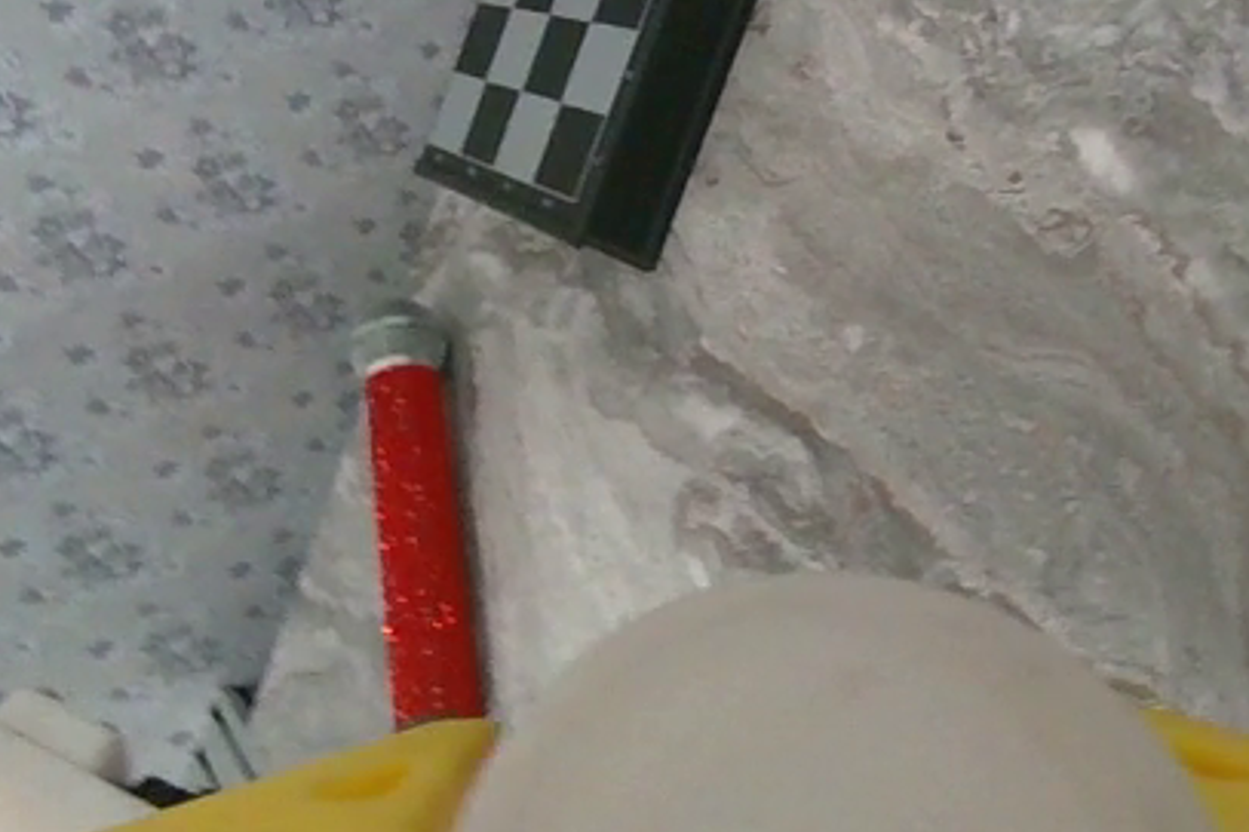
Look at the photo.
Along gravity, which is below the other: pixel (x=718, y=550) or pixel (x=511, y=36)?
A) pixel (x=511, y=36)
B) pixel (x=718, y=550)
B) pixel (x=718, y=550)
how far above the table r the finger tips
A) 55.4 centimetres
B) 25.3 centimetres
B) 25.3 centimetres
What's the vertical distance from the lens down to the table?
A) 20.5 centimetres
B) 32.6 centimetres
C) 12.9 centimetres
B) 32.6 centimetres
